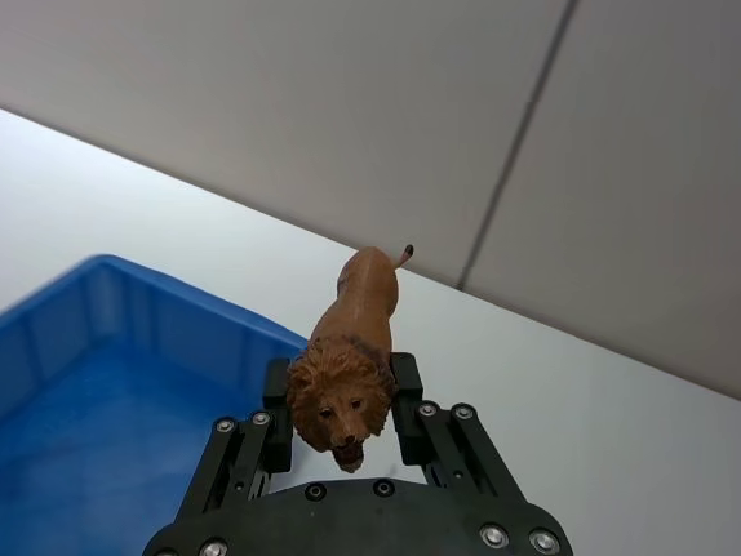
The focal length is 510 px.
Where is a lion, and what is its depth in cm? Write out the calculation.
Position in the image: (350, 347)
Edges: (305, 351), (388, 364)
Apparent span = sqrt((388 - 305)^2 + (364 - 351)^2) = 84 px
Actual span ≈ 2.6 cm
Depth = focal length * actual span / apparent span = 510 * 2.6 / 84 = 15.8 cm
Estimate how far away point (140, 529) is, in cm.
28.0
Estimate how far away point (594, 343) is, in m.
0.486
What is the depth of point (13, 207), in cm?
51.0
